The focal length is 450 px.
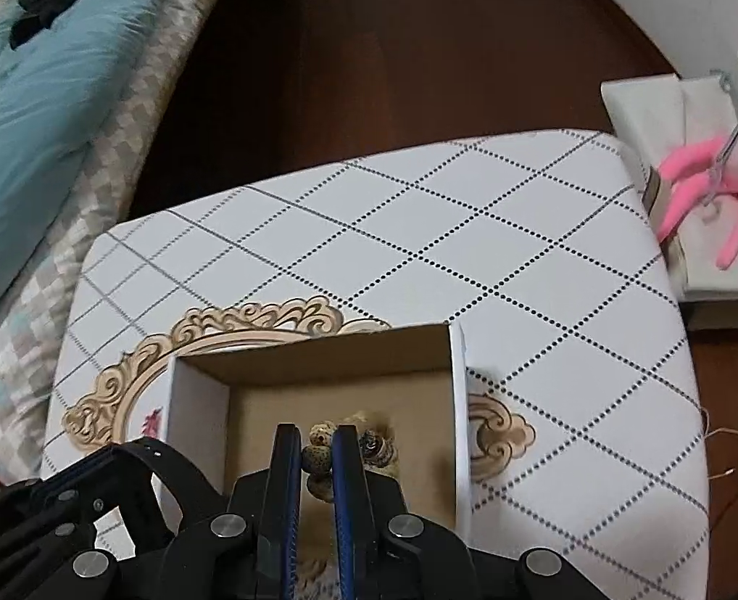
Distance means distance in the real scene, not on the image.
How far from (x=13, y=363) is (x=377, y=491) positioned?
495 mm

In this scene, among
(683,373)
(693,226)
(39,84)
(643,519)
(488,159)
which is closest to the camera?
(643,519)

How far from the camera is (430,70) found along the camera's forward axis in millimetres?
1064

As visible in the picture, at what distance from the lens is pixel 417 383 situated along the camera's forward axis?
28.2 centimetres

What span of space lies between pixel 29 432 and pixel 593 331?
1.786ft

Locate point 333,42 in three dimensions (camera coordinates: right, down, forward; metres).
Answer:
(-0.088, -0.807, 1.234)

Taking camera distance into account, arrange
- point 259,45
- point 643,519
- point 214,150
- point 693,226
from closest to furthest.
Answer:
point 643,519, point 693,226, point 214,150, point 259,45

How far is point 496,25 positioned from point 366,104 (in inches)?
19.41

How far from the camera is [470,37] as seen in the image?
1.091 m

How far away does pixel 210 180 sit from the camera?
109.4cm

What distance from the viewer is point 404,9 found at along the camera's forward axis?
4.044 ft

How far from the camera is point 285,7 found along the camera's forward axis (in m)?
1.451

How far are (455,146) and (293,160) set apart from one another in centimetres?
75.6

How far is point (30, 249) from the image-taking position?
1.436ft

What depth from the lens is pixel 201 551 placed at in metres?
0.067

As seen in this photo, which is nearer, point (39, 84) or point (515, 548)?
point (515, 548)

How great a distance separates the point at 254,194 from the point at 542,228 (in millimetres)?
255

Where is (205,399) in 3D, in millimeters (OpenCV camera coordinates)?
(-110, 67, 285)

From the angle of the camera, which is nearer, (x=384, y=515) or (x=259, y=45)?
(x=384, y=515)

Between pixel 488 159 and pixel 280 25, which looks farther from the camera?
pixel 280 25

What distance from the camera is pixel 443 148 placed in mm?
364

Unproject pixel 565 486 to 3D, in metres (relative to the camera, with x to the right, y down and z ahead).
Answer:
(0.121, 0.108, 0.234)

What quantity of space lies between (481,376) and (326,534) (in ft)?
0.463
